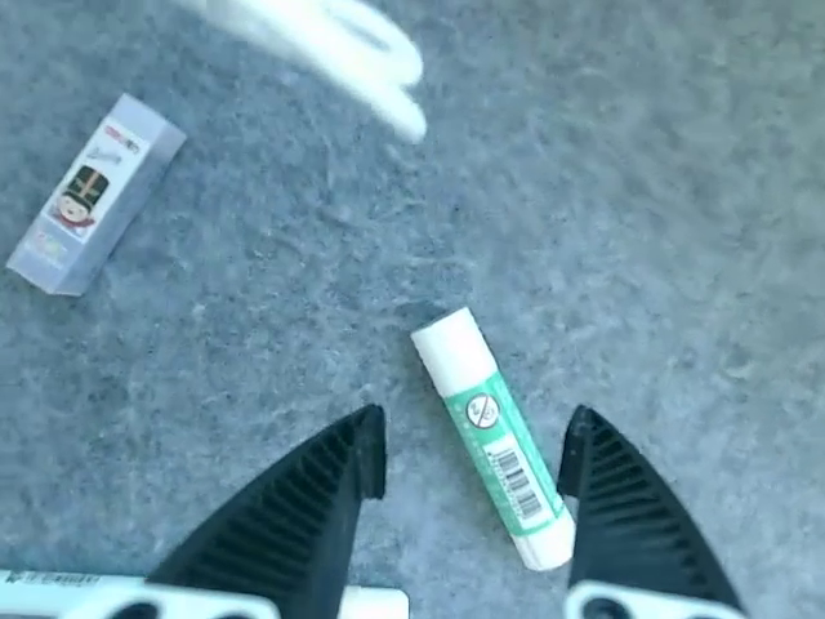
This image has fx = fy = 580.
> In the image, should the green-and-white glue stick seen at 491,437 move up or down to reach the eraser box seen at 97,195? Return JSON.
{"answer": "up"}
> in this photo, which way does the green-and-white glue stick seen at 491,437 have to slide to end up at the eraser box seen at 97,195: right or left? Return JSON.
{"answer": "left"}
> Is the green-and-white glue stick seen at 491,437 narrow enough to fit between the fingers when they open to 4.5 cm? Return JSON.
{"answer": true}
